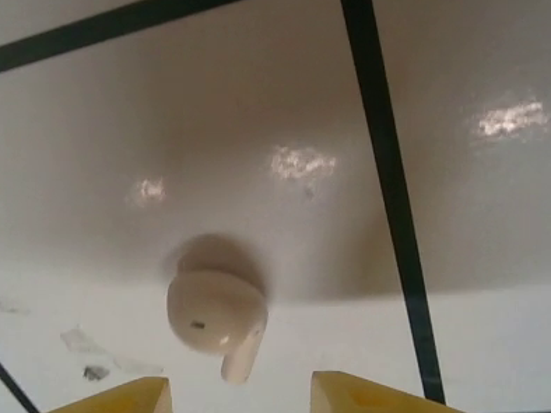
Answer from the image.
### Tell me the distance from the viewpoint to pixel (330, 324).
11.0 cm

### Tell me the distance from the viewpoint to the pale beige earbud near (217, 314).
9.9 cm

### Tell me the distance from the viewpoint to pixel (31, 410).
14.0 cm

